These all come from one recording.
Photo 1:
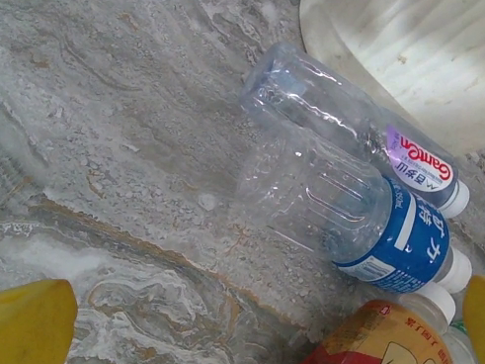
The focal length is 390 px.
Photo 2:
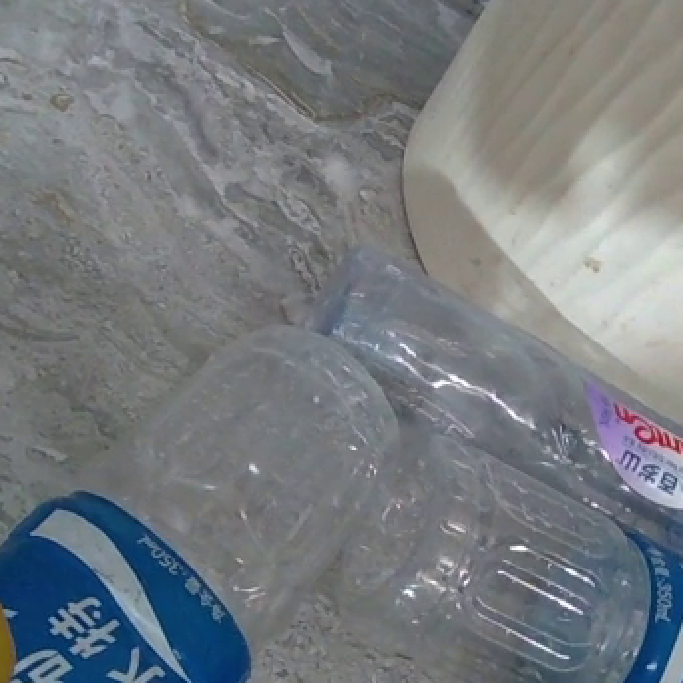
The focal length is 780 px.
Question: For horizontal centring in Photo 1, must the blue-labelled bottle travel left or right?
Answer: left

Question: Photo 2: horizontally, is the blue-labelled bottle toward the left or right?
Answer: left

